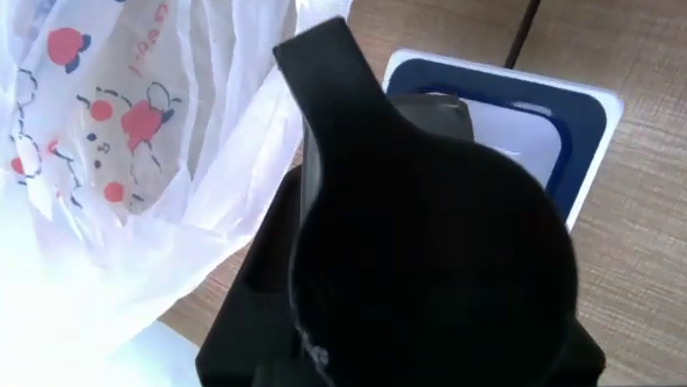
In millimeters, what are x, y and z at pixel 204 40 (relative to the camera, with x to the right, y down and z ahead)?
(-102, -114, 279)

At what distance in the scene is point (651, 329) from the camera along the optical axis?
19.3 centimetres

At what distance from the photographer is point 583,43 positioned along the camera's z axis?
205 millimetres

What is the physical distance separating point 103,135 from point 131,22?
9.3 cm

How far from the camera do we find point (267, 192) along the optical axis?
0.683 ft

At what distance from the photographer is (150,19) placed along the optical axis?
29.3 centimetres

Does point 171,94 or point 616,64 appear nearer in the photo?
point 616,64

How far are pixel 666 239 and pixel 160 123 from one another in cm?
34.3

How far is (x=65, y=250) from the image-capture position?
237mm

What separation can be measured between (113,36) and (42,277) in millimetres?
180

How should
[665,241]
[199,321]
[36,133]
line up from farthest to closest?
[199,321] > [36,133] > [665,241]

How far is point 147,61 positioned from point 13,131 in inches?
4.45

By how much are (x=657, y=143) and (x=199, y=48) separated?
0.294m

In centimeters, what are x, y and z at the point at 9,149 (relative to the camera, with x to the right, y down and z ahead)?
(-19.7, -2.6, 21.9)

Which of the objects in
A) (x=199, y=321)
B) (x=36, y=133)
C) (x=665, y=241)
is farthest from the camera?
(x=199, y=321)

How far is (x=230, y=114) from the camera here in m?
0.267

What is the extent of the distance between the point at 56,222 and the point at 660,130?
0.357 m

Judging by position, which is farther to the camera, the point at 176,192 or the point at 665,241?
the point at 176,192

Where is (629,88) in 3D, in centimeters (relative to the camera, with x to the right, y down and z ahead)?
(14.8, -5.4, 19.8)

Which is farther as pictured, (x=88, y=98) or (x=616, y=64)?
(x=88, y=98)

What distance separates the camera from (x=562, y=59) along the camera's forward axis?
208 mm

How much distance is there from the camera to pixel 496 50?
0.219 metres

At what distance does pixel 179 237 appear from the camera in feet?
0.737
